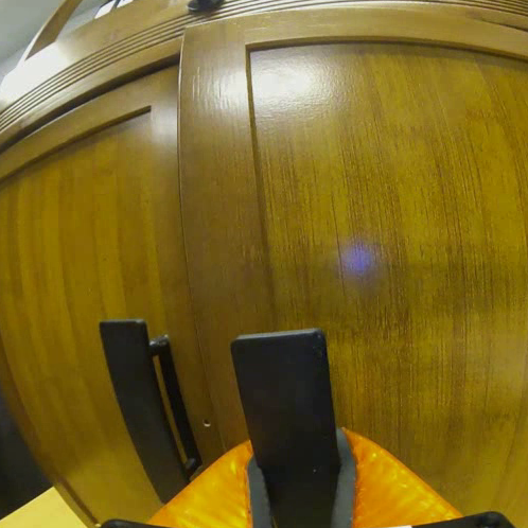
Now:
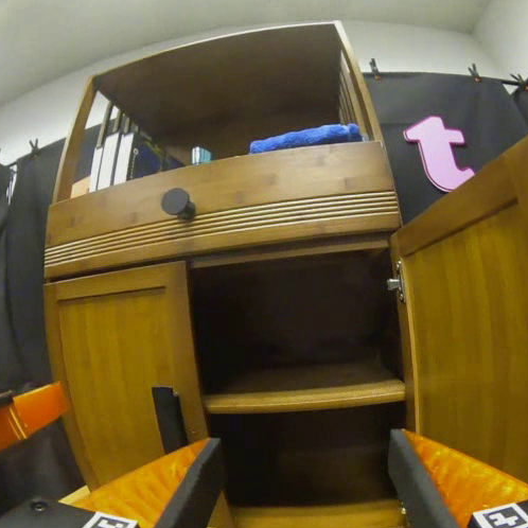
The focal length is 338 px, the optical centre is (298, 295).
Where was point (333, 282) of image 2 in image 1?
hidden
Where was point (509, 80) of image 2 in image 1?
out of view
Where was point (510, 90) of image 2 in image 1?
out of view
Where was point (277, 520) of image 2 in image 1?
out of view
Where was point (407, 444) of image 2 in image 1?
moved
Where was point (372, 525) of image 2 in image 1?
out of view
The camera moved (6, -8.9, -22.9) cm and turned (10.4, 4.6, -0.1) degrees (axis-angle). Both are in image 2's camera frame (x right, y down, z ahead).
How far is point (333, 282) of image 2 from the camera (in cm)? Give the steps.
In image 1: hidden, so can't triangulate
Depth by eye ≈ 76.8 cm
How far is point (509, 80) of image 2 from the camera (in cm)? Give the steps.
In image 1: out of view, so can't triangulate
Depth by eye ≈ 84.2 cm
